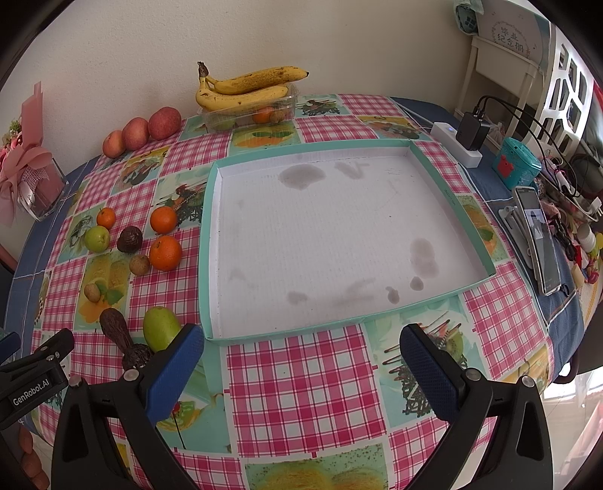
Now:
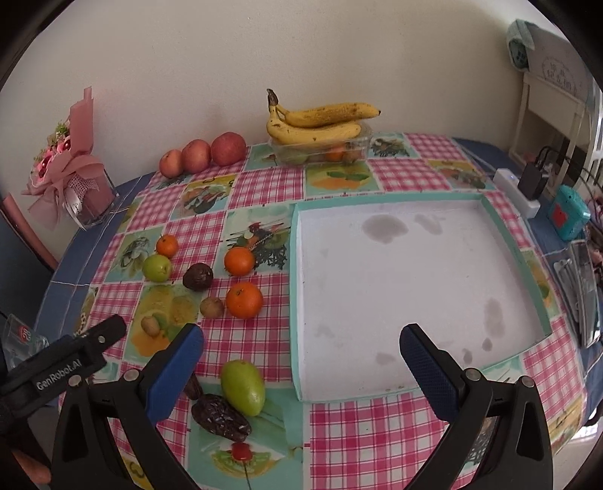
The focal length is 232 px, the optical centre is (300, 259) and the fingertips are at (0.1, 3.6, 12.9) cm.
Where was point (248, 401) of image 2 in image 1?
[164, 344]
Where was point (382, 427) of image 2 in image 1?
[300, 369]
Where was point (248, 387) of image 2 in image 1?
[162, 330]
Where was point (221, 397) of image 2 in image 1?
[146, 346]
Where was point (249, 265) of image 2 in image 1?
[171, 222]
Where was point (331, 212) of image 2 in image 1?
[249, 166]
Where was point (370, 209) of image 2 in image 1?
[288, 160]
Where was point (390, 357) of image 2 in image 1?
[303, 296]
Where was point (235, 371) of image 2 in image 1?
[152, 317]
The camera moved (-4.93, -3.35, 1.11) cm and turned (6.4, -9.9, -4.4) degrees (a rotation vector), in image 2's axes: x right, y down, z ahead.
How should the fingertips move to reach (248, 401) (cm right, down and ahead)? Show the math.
Same point in image 1: (164, 344)
Lens distortion: too large to triangulate
Depth by eye: about 16.2 cm
Right of the camera: about -4.3 cm
Down from the camera: about 11.8 cm
From the fingertips = (right, down, depth) - fingertips = (-4.3, 11.8, 16.2) - (0.1, 3.6, 12.9) = (-4.4, 8.2, 3.3) cm
Between the fingers? no
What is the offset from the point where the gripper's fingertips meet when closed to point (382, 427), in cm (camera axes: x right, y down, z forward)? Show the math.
Same point in image 1: (300, 369)
Lens distortion: too large to triangulate
Depth by eye: about 15.3 cm
Right of the camera: about 7.1 cm
Down from the camera: about 14.6 cm
From the fingertips = (right, down, depth) - fingertips = (7.1, 14.6, 15.3) - (0.1, 3.6, 12.9) = (7.0, 11.0, 2.4) cm
Between the fingers? no
